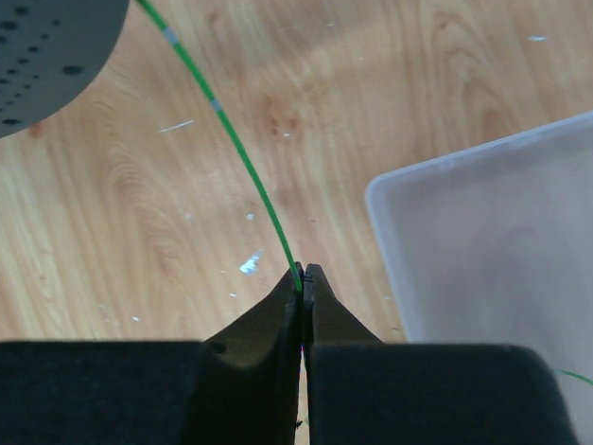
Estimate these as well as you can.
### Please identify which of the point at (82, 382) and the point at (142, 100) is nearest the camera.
the point at (82, 382)

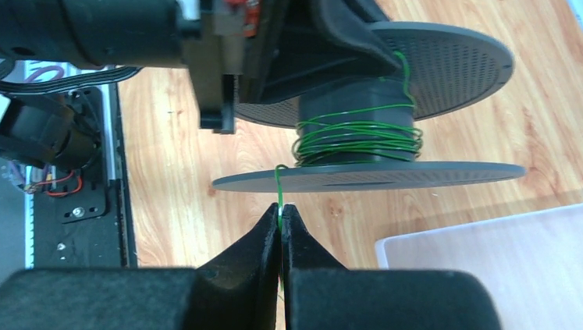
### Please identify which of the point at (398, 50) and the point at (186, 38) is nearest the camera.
the point at (186, 38)

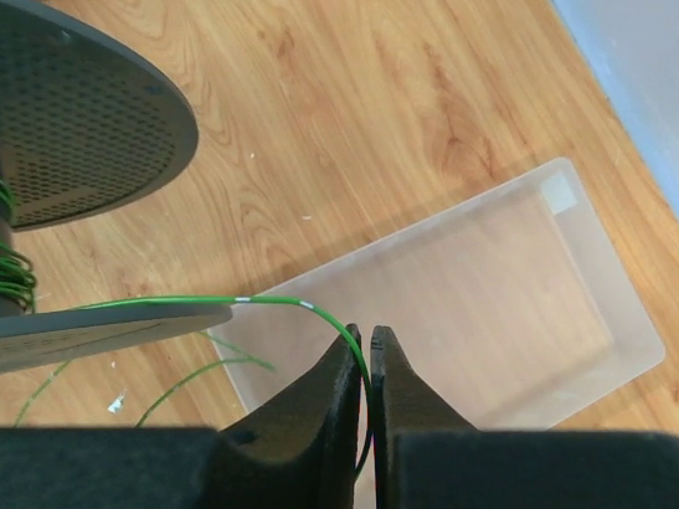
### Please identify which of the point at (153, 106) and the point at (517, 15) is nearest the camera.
the point at (153, 106)

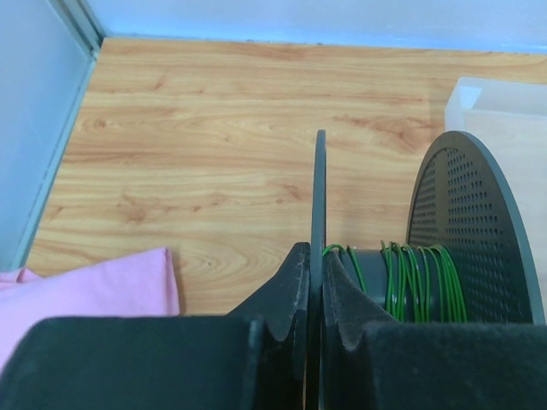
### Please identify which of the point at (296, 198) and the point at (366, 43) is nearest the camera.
the point at (296, 198)

